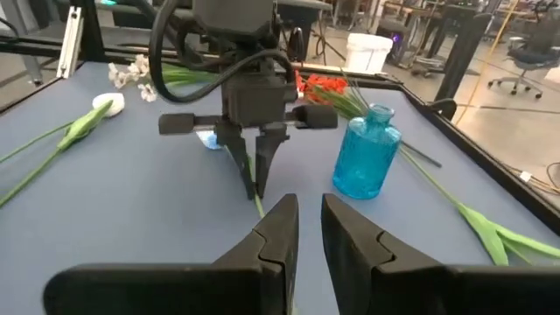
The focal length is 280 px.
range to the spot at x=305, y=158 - 41 centimeters
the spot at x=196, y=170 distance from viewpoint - 35 centimeters
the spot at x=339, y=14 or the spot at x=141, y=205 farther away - the spot at x=339, y=14
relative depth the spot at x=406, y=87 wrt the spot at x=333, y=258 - 64 centimeters
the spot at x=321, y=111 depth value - 31 centimeters
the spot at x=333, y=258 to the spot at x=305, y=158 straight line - 33 centimeters
